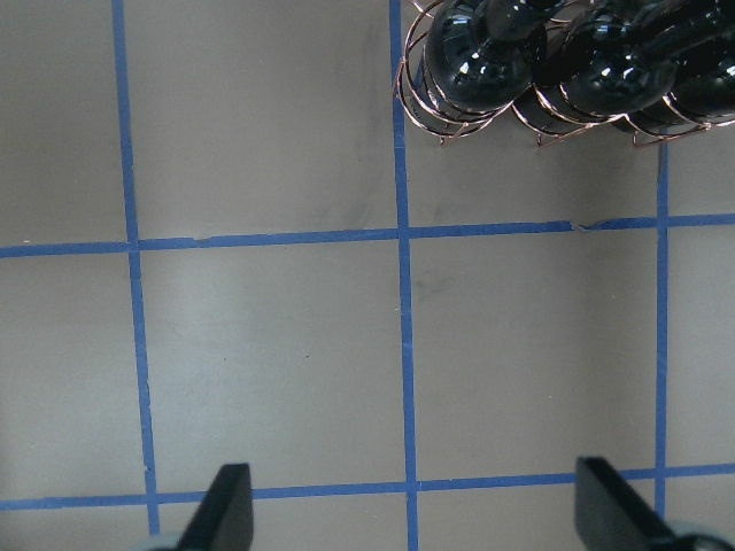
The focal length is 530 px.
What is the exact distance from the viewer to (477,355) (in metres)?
0.492

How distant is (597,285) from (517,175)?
4.97 inches

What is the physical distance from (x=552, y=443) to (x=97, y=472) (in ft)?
1.407

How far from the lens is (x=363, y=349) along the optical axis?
1.606ft

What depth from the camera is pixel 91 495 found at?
1.629 ft

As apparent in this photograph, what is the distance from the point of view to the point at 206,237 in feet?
1.570

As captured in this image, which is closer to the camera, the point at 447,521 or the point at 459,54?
the point at 459,54

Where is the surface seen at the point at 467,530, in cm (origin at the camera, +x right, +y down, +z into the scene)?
(8.9, 24.7, 50.6)

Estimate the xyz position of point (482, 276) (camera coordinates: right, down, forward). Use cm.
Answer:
(9.9, 0.4, 48.6)

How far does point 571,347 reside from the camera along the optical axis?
1.617 ft

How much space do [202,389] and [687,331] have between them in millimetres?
453

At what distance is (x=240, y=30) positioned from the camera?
1.523ft

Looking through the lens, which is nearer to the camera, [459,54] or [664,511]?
[459,54]

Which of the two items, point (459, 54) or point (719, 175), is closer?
point (459, 54)

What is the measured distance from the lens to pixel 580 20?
1.080 ft

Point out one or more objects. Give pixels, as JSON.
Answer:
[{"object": "basket", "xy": [426, 110]}]

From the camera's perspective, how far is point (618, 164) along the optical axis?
479mm

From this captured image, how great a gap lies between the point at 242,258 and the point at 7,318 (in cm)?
22.2
